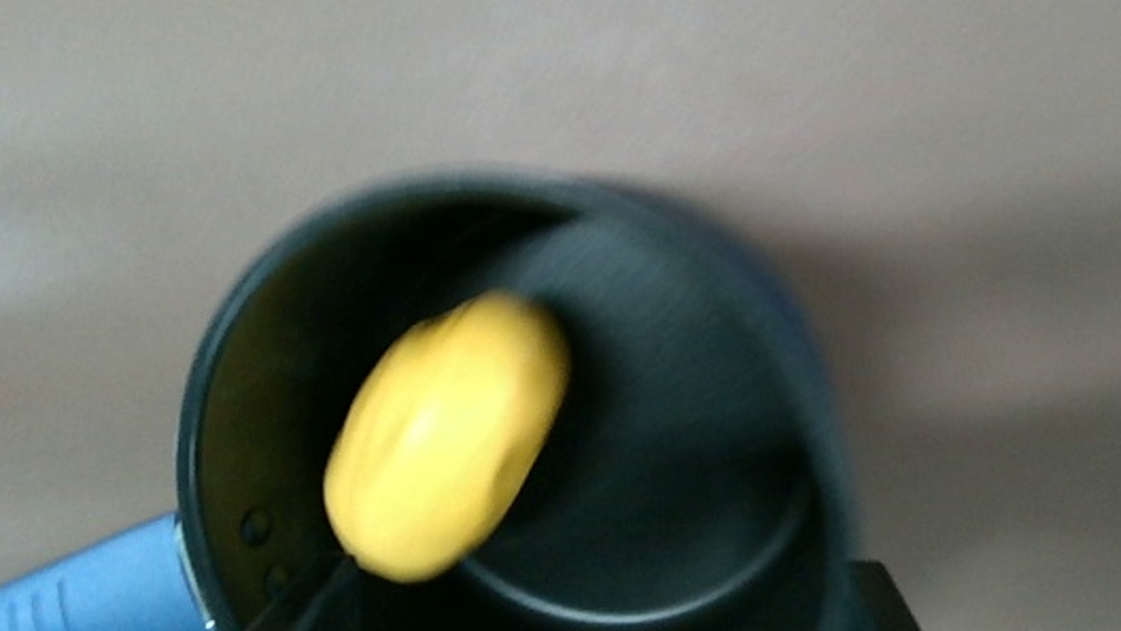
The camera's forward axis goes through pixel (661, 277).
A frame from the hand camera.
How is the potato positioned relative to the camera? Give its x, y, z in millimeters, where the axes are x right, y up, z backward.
-53, -39, -205
